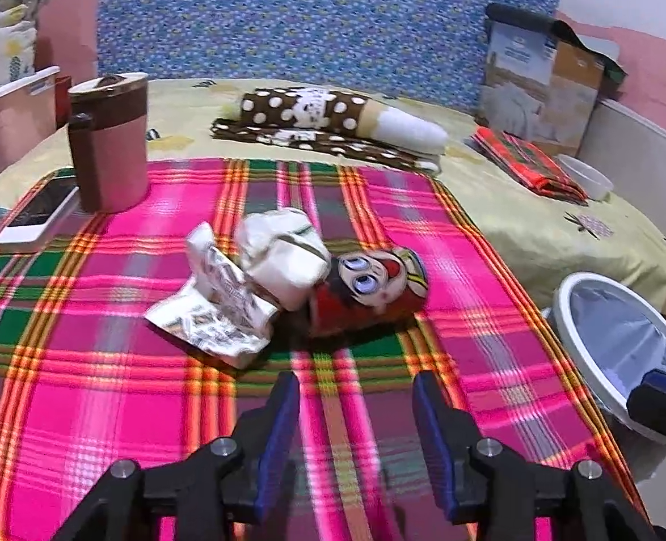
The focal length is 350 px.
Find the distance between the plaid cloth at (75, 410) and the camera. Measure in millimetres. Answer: 154 mm
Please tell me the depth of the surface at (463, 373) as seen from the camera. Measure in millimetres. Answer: 220 mm
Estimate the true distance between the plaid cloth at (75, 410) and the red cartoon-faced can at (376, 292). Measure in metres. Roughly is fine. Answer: 0.20 m
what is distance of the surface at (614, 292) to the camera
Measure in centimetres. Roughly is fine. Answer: 35 cm
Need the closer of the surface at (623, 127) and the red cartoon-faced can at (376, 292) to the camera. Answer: The red cartoon-faced can at (376, 292)
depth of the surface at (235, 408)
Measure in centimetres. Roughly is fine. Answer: 18 cm
